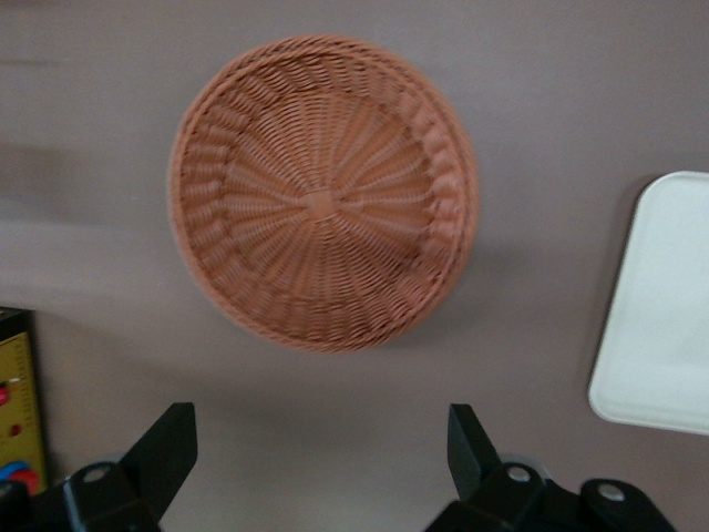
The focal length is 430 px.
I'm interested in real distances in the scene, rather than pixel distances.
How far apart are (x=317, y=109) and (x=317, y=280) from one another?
0.174 metres

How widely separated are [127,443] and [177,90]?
0.446 metres

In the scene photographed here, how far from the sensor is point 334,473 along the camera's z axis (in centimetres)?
53.7

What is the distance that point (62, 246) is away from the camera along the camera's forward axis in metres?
0.503

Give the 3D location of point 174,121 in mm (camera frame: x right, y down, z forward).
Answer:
(-194, -159, 452)

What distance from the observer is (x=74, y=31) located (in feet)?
1.449

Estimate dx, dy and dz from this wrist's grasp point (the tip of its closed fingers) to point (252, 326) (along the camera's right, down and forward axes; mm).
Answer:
(-96, 3, 276)

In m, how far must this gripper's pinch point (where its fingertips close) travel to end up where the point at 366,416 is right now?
0.368

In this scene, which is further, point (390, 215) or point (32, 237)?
point (32, 237)

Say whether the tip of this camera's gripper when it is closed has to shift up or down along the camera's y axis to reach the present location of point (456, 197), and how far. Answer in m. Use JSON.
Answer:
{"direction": "up", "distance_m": 0.120}

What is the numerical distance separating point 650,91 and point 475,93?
0.520 ft

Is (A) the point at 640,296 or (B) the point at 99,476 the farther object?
(A) the point at 640,296

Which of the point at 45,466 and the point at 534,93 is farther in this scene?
the point at 45,466

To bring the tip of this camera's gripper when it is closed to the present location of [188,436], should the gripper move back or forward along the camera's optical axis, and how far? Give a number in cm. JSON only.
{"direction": "back", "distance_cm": 1.8}

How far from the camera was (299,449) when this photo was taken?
20.99 inches

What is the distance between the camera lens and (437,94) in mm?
363

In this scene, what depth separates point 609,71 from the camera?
394 millimetres

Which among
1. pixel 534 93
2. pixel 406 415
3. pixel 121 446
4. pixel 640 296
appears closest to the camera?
pixel 534 93

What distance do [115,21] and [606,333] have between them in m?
0.600

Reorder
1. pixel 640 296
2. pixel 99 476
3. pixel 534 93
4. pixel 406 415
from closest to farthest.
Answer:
pixel 99 476 → pixel 534 93 → pixel 640 296 → pixel 406 415

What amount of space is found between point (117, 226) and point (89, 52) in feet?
0.598

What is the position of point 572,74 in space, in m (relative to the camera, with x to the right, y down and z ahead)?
(0.201, -0.184, 0.399)

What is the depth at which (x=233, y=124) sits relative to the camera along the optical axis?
420mm

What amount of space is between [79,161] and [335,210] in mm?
295

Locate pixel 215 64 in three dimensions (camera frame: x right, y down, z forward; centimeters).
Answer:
(-14.4, -21.0, 43.3)

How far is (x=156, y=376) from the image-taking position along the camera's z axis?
0.531 m

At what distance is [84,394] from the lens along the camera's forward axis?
0.549 m
